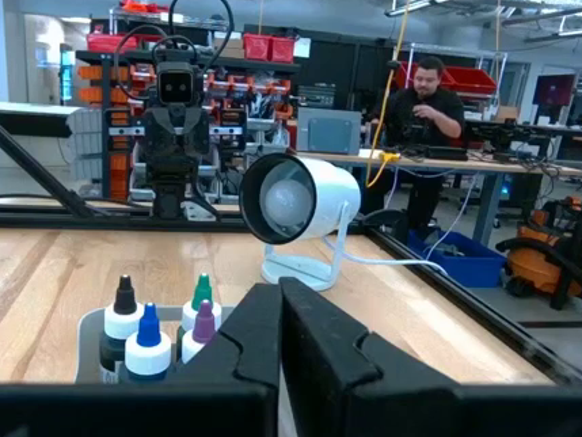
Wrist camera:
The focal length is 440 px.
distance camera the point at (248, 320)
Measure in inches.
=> Looks like 3.1 inches.
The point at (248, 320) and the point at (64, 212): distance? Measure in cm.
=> 73.2 centimeters
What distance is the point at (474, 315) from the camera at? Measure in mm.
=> 564 millimeters or so.
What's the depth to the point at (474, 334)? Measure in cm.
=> Maybe 52.3 centimeters.
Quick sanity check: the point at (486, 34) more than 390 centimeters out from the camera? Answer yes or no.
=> Yes
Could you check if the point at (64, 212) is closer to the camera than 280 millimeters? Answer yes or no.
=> No
